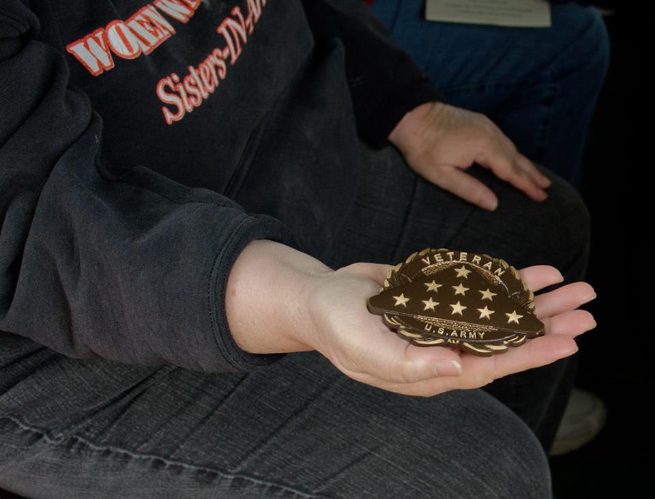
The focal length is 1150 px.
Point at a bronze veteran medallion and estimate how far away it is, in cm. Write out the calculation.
Pixel: (457, 302)
Opposite edges: (368, 298), (543, 324)
Span in the image = √((543 − 368)² + (324 − 298)²) = 177 px
Real span ≈ 9.6 cm
Distance from the camera = focal length × real span / span in the image = 1150 × 9.6 / 177 = 62.4 cm
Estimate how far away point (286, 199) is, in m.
0.78
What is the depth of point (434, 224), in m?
0.93
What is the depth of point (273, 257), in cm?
63.1
